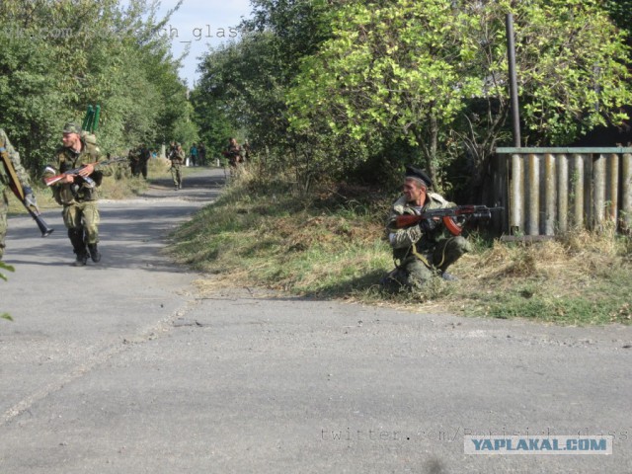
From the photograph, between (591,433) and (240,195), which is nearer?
(591,433)

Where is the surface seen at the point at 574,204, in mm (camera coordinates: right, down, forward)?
(3106, -386, 9578)

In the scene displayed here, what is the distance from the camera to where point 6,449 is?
436cm

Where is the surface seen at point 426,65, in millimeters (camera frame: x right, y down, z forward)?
(1295, -2015, 9367)

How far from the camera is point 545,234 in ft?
31.5

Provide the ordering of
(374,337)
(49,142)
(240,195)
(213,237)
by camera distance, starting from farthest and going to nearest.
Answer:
(49,142), (240,195), (213,237), (374,337)

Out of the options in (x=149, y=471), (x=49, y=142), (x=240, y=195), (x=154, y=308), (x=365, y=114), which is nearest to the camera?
(x=149, y=471)

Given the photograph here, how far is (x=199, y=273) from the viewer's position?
35.8ft

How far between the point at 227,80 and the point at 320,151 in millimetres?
17416

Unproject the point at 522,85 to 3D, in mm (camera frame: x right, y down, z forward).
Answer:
(2663, -1951, 10250)

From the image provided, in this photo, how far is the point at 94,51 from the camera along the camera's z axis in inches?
1018

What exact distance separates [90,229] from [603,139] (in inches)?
342

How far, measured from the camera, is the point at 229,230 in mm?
12961

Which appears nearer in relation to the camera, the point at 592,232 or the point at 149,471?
the point at 149,471

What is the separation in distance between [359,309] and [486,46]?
4.40m

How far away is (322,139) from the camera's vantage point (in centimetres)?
1366

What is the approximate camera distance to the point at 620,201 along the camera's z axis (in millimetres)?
9609

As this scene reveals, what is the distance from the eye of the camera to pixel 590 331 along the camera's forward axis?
6789 mm

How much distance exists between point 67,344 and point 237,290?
2.87m

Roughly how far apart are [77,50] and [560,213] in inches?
752

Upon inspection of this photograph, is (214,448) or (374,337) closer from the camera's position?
(214,448)

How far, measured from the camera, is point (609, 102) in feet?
34.4

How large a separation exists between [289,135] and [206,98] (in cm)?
2558
